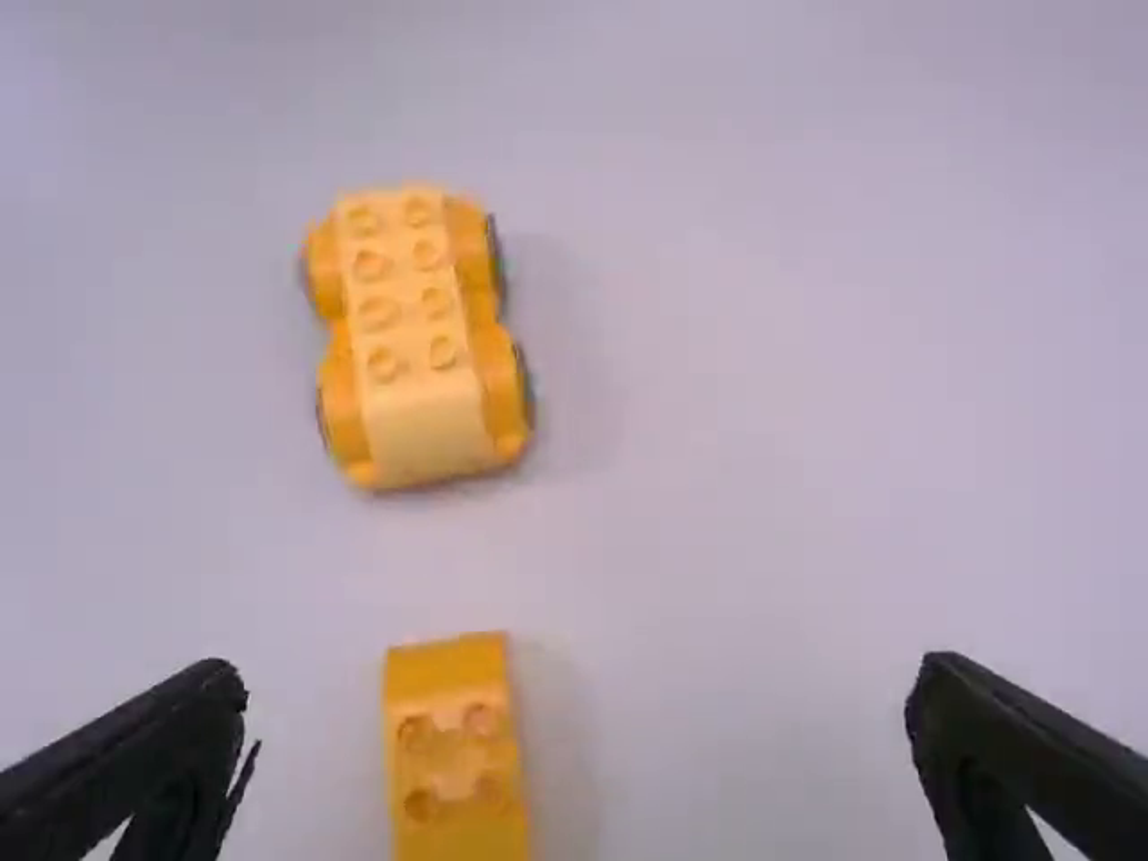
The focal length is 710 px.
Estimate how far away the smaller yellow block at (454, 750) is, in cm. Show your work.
Actual span ≈ 3.1 cm
Endpoints: (384, 756), (520, 745)
Apparent span = √((520 − 384)² + (756 − 745)²) = 136 px
Depth = focal length × actual span ÷ apparent span = 710 × 3.1 ÷ 136 = 16.2 cm
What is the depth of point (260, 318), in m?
0.243
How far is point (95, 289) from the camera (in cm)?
24.4
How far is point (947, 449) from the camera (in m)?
0.238
